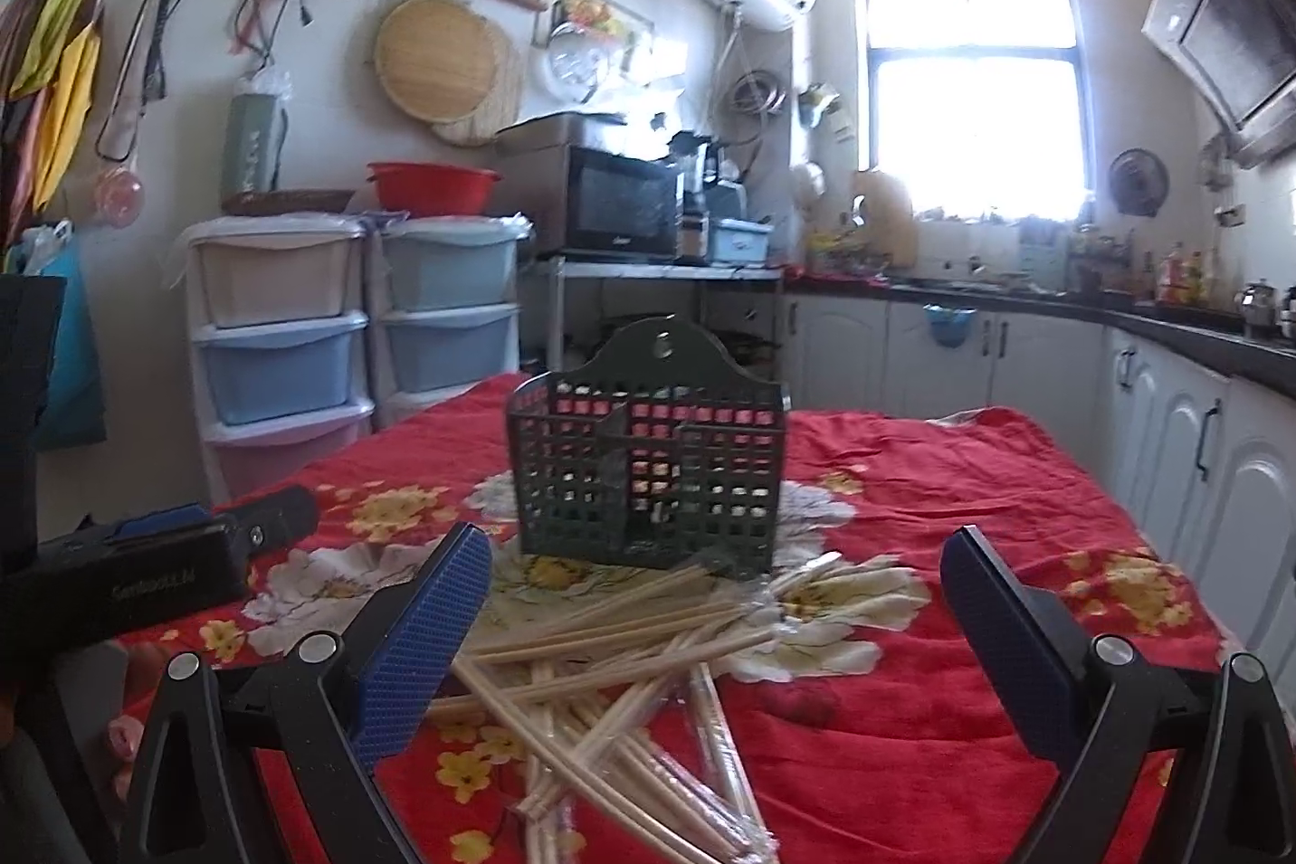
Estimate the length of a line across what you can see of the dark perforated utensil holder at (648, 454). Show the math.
Actual size: about 17.1 cm
Edge pixels: (508, 429), (784, 452)
Apparent size = sqrt((784 - 508)^2 + (452 - 429)^2) = 277 px
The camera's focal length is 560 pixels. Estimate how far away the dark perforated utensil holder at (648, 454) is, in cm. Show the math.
Depth = focal length * actual size / apparent size = 560 * 17.1 / 277 = 34.6 cm
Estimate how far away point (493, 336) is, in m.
1.097
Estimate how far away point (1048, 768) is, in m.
0.159
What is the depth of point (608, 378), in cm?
39.3
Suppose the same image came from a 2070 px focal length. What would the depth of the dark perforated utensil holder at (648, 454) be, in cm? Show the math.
Depth = focal length * actual size / apparent size = 2070 * 17.1 / 277 = 127.8 cm
